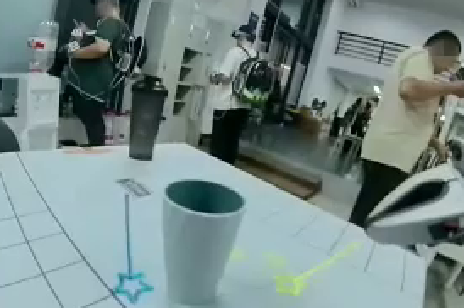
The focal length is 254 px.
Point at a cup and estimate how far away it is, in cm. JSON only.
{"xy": [202, 241], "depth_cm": 21.8}
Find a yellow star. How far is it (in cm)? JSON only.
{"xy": [291, 285], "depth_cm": 33.0}
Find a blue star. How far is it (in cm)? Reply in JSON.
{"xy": [127, 285], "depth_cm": 25.7}
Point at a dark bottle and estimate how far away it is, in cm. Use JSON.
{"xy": [144, 119], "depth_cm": 59.1}
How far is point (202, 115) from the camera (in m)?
3.361
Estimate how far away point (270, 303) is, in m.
0.289
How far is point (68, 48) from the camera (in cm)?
170.0
